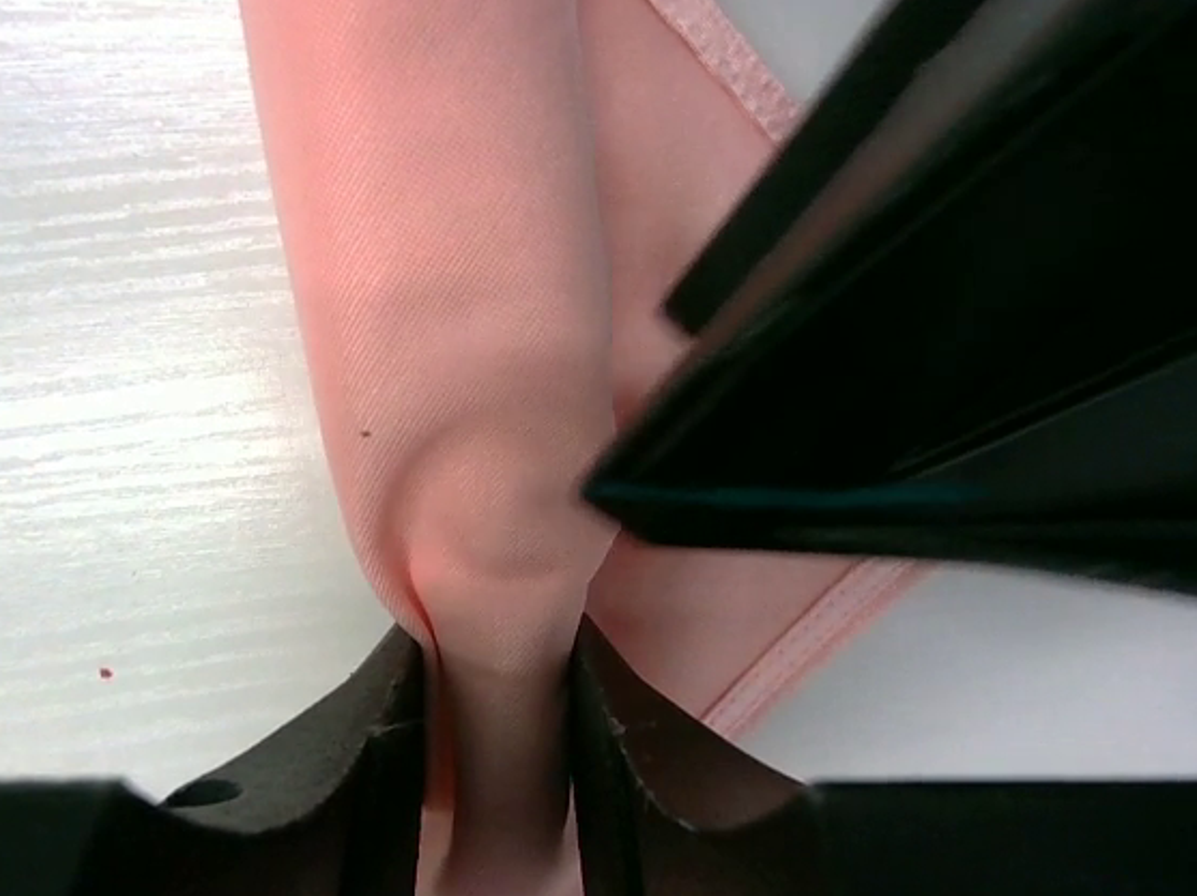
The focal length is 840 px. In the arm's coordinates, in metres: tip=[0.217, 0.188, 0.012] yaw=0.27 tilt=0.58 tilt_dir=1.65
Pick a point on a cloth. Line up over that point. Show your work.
Cloth: pixel (501, 170)
Where the gripper would land: (494, 632)
Error right in the image ≈ -0.001 m
Error up in the image ≈ 0.075 m
Image right, in the arm's axes = (cos(yaw), sin(yaw)) = (cos(0.27), sin(0.27)) = (0.964, 0.267)
Image up, in the arm's axes = (-sin(yaw), cos(yaw)) = (-0.267, 0.964)
Move = error right × image right + error up × image up = -0.001 × (0.964, 0.267) + 0.075 × (-0.267, 0.964) = (-0.021, 0.072) m
Target = tip + move = (0.217, 0.188) + (-0.021, 0.072) = (0.196, 0.260) m
Distance to move = √((-0.021)² + 0.072²) = 0.075 m
Lined up before moving (within 0.02 m)? 0.075 ≥ 0.02, so no
